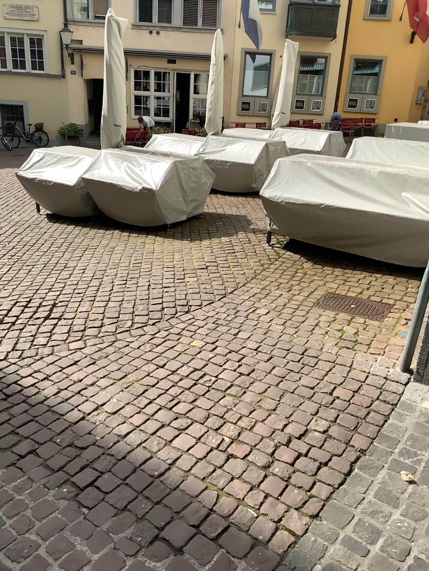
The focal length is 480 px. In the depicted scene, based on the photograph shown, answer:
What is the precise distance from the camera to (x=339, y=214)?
448cm

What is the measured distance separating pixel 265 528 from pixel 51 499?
2.99 ft

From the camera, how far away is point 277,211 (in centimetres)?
485

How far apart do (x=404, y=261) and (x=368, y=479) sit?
2751 mm

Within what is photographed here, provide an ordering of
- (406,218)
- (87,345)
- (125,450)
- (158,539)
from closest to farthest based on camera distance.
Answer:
(158,539)
(125,450)
(87,345)
(406,218)

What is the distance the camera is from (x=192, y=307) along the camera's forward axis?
3975 millimetres

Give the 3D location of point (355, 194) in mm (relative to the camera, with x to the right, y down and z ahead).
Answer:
(1390, -838, 4668)

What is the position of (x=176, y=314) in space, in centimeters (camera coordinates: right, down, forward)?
(-30, 29, 386)

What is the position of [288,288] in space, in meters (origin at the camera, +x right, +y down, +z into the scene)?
(0.68, 0.08, 4.31)

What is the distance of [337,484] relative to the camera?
2.09 metres

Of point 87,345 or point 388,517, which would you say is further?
point 87,345

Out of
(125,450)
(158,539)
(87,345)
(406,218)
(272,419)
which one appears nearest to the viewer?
(158,539)

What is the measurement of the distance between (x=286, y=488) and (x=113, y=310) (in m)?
2.32

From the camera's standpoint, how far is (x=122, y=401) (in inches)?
107

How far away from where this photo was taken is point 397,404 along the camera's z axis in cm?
263

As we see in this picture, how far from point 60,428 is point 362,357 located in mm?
1909

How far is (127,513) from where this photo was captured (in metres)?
1.94

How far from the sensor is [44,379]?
2961 millimetres

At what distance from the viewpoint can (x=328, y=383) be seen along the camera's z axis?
2838 mm

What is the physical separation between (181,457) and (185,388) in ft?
1.99

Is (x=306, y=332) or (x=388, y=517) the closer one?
(x=388, y=517)

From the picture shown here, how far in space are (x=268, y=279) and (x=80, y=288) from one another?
1.76 metres

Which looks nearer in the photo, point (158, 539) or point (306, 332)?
point (158, 539)
